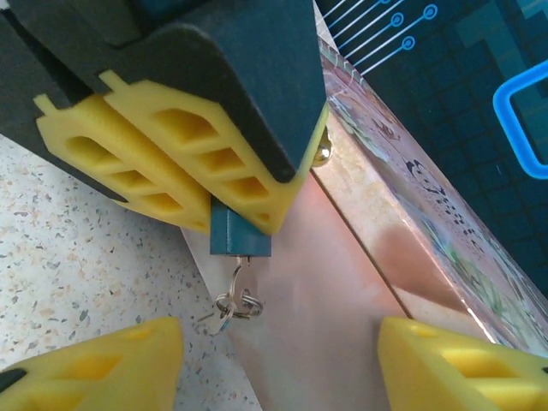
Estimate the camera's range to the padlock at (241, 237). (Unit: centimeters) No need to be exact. Around 9 centimeters.
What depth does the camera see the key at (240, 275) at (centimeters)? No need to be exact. Depth: 10 centimeters.
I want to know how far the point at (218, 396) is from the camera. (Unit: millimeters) Somewhere near 188 millimeters.
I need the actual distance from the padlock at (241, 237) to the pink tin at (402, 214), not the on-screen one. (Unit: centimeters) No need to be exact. About 5 centimeters apart.
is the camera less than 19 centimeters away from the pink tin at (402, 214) Yes.
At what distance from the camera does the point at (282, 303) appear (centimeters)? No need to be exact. About 12 centimeters from the camera.
